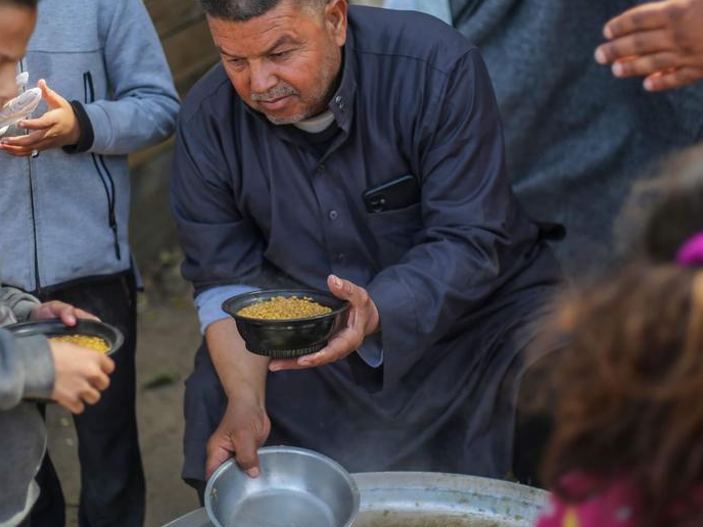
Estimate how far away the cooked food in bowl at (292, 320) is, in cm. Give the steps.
Endpoints: (222, 309), (348, 309)
Physical size ≈ 27.8 cm
Size in pixels = 348 - 222 = 126 px
Focal length ≈ 1110 px
Depth = focal length × physical size / size in pixels = 1110 × 27.8 / 126 = 244.9 cm
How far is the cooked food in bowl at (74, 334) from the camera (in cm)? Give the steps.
Endpoints: (7, 325), (120, 348)
Physical size ≈ 22.0 cm
Size in pixels = √((120 - 7)² + (348 - 325)²) = 115 px
Depth = focal length × physical size / size in pixels = 1110 × 22.0 / 115 = 212.3 cm
